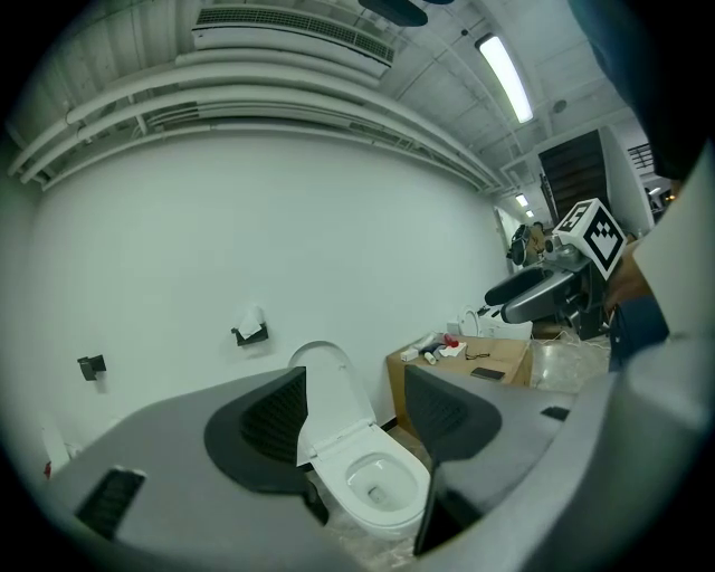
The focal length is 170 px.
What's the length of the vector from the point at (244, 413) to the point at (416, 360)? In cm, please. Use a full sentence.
The straight-line distance between the point at (244, 413) and the point at (416, 360) is 118.3 centimeters.
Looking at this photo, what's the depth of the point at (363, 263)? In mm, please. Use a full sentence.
The estimated depth of the point at (363, 263) from the camera is 1213 millimeters.
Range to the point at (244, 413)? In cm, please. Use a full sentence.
The point at (244, 413) appears at a camera distance of 4.6 centimeters.
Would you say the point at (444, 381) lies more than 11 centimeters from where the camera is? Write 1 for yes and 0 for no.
0
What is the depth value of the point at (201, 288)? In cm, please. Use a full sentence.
From the lens, the point at (201, 288) is about 73.2 centimeters away.
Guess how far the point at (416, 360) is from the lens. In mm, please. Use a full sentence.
Relative to the camera, the point at (416, 360) sits at a depth of 1048 millimeters.
